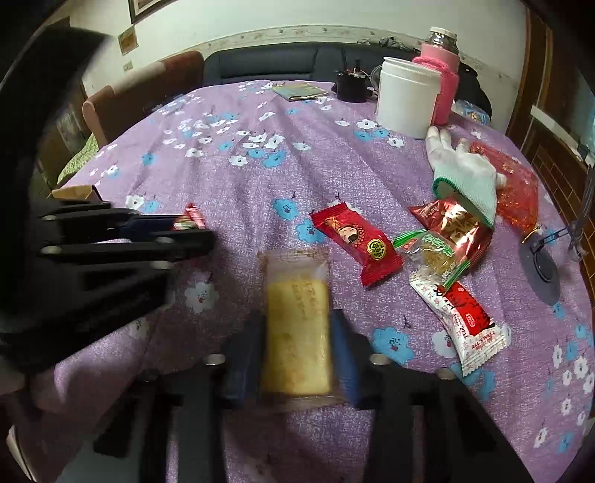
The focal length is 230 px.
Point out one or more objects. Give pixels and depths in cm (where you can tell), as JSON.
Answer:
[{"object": "booklet", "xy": [299, 91], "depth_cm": 36.6}, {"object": "pink-sleeved jar", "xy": [449, 88]}, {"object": "red bag", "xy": [517, 186]}, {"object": "white glove", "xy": [461, 167], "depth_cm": 17.7}, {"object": "red candy packet", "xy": [192, 217], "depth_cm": 15.5}, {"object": "white tub", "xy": [407, 97], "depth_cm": 20.5}]

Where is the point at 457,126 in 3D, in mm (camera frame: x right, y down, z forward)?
(291, -232, 279)

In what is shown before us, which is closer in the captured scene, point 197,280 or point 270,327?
point 270,327

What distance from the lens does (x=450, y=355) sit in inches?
4.13

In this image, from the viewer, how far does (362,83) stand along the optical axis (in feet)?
1.02

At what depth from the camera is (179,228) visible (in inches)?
5.62

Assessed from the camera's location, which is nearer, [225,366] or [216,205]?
[225,366]

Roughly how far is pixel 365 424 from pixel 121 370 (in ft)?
0.52

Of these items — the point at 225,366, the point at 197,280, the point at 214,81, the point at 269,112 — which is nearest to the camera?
the point at 225,366

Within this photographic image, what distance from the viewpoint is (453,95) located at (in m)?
0.24

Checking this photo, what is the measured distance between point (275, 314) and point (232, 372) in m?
0.05

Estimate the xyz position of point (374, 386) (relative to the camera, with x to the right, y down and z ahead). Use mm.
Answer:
(27, 43, 64)

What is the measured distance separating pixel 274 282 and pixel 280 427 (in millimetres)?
83

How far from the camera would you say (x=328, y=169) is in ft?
0.66

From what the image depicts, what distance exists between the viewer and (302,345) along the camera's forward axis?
0.362 feet

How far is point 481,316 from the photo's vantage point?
95 millimetres

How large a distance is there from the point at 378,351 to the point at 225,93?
0.58 meters

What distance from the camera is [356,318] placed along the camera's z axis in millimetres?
126
